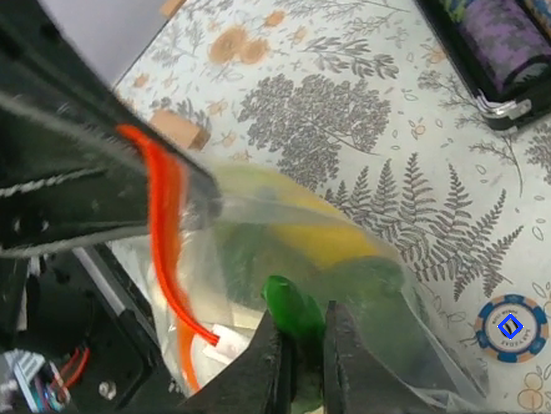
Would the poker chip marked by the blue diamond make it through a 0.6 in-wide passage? No.
